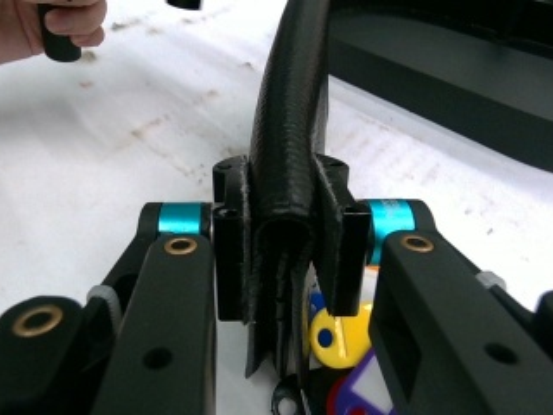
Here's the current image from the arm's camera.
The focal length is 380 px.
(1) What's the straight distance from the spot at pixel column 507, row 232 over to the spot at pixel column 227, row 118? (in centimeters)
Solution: My estimate is 18.2 centimeters.
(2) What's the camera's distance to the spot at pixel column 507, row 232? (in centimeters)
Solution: I'd estimate 19.7 centimeters.
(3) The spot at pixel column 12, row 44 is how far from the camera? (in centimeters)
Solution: The spot at pixel column 12, row 44 sits about 23.5 centimeters away.
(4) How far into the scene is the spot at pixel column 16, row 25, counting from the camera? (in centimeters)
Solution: The spot at pixel column 16, row 25 sits about 23.0 centimeters away.
